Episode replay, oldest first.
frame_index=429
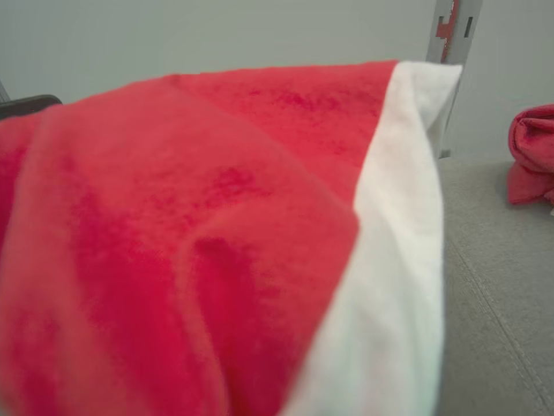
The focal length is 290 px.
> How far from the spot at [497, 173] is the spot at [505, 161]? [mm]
In the real scene, the spot at [505, 161] and the spot at [497, 173] are separated by 36 mm, point to point.
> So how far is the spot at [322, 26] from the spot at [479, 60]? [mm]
The estimated distance from the spot at [479, 60] to the spot at [322, 26] is 306 mm.
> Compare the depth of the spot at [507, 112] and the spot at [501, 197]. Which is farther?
Of the spot at [507, 112] and the spot at [501, 197], the one with the larger depth is the spot at [507, 112].
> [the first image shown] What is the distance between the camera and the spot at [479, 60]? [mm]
The photo places the spot at [479, 60] at a depth of 521 mm.
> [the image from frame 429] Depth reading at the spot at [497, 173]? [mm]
The photo places the spot at [497, 173] at a depth of 329 mm.
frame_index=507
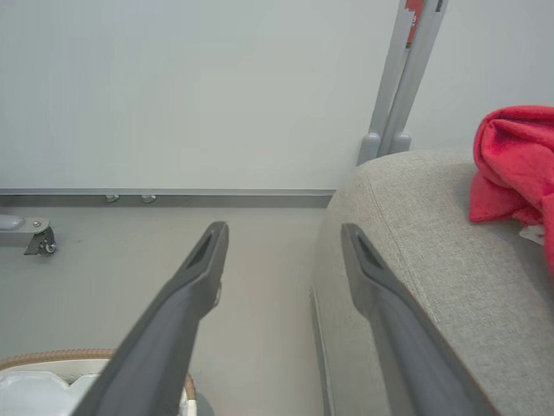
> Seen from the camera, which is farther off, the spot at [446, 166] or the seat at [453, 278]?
Depth comparison of the spot at [446, 166] and the seat at [453, 278]: the farther is the spot at [446, 166].
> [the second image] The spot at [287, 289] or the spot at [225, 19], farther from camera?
Seen from the camera, of the spot at [287, 289] and the spot at [225, 19] the further one is the spot at [287, 289].
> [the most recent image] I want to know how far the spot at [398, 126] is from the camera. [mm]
From the lens, the spot at [398, 126] is about 572 mm away.
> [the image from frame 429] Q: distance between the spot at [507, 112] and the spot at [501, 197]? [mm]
The distance of the spot at [507, 112] from the spot at [501, 197] is about 413 mm.
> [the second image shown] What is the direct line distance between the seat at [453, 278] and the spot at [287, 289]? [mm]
The spot at [287, 289] lies at a distance from the seat at [453, 278] of about 380 mm.
